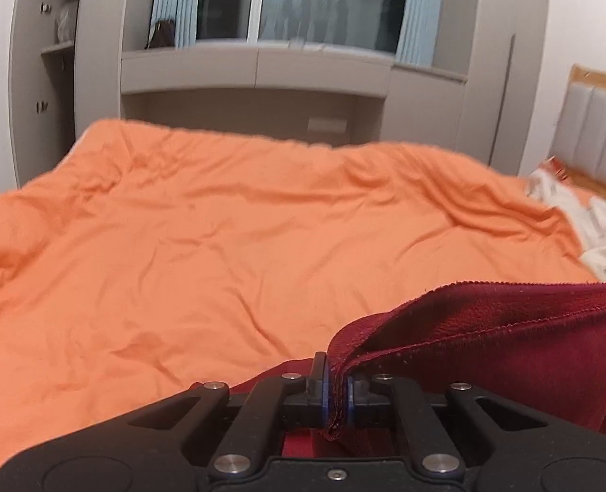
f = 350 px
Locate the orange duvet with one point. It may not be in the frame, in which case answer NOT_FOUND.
(x=191, y=243)
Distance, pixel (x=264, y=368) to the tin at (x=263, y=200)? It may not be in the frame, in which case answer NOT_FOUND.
NOT_FOUND
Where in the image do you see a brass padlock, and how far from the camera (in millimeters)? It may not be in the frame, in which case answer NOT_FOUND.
NOT_FOUND
